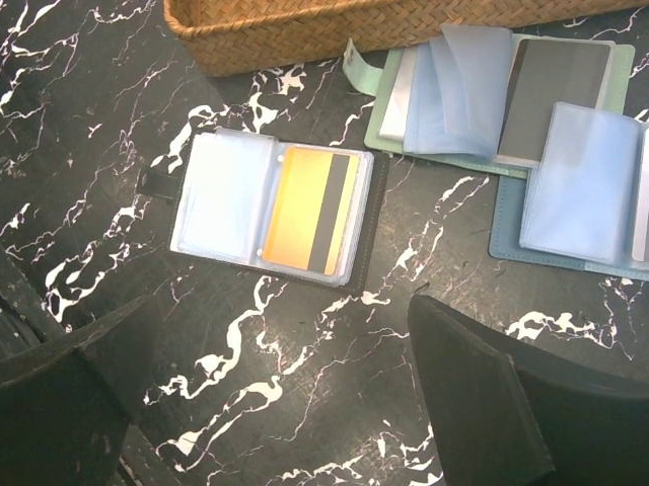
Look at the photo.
<question>Give the lateral move that would center the gripper on the wicker basket at (x=315, y=34).</question>
<answer>Best guess: 2.3 cm right.</answer>
<question>distance from camera to the card holder at (x=215, y=193)?</question>
<answer>Roughly 33.5 cm.</answer>
<question>Which one is closer to the fingertips here, the yellow-orange card at (x=306, y=208) or the blue-grey holder at (x=584, y=186)?</question>
<answer>Go with the yellow-orange card.</answer>
<question>How far does the arm still need to advance before the fingertips are even with the wicker basket at (x=315, y=34)?</question>
<answer>Around 22.1 cm to go.</answer>
<question>Give me the depth of the green holder at (x=467, y=96).</question>
<answer>Close to 26.4 cm.</answer>
<question>is the gripper right of the green holder at (x=467, y=96)
Reply YES or NO.</question>
<answer>NO</answer>
